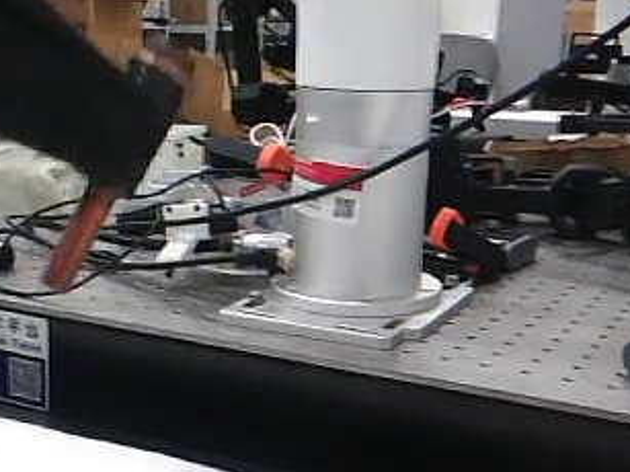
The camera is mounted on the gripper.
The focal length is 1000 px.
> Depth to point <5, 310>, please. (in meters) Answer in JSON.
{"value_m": 0.721}
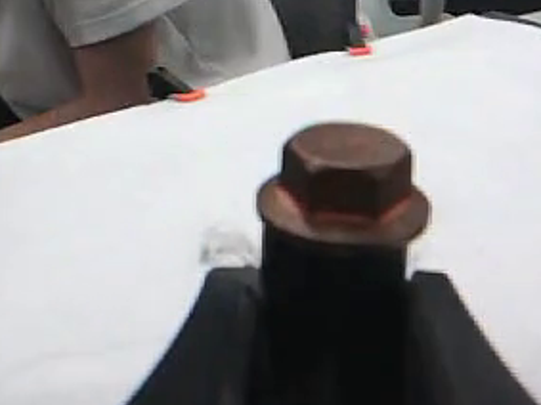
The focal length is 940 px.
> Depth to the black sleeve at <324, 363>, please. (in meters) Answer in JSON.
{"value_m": 0.103}
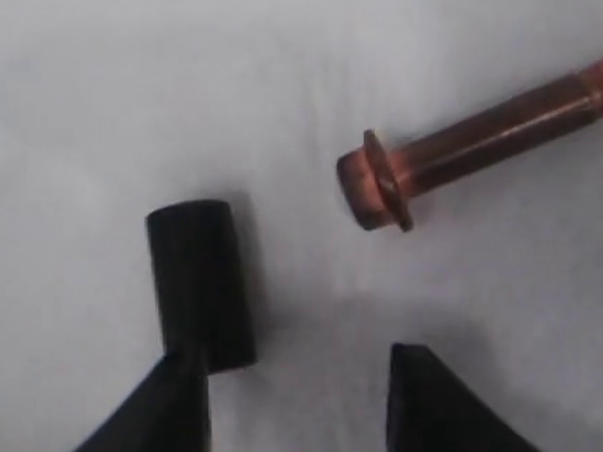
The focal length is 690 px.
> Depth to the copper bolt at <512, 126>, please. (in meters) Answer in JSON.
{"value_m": 0.133}
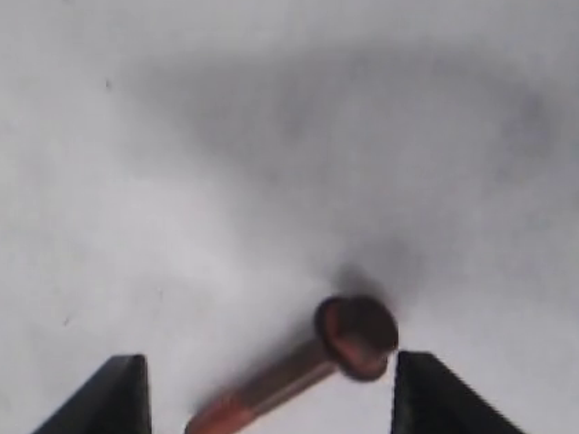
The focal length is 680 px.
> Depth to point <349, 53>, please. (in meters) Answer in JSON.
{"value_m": 0.137}
